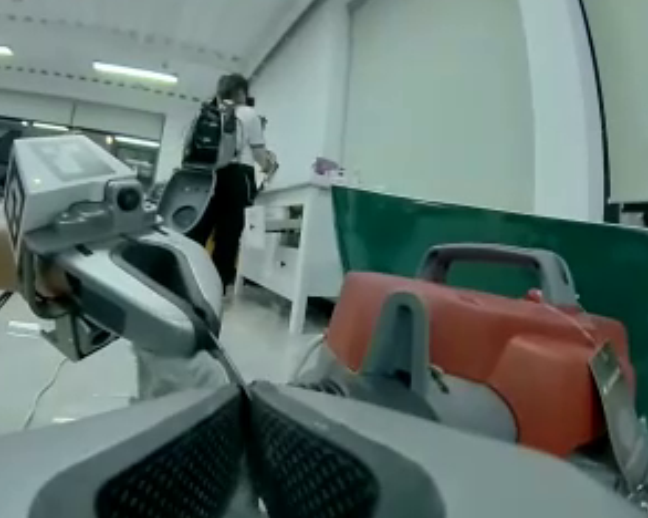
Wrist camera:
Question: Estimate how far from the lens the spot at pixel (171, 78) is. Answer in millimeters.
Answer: 3879mm

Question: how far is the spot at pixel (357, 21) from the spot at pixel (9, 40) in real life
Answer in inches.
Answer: 173.0in

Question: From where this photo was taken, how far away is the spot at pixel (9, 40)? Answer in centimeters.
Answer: 256.5cm

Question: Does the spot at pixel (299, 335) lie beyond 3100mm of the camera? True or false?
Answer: false

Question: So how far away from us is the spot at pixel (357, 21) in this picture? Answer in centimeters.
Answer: 244.0cm

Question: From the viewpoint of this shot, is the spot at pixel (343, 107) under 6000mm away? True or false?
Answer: true

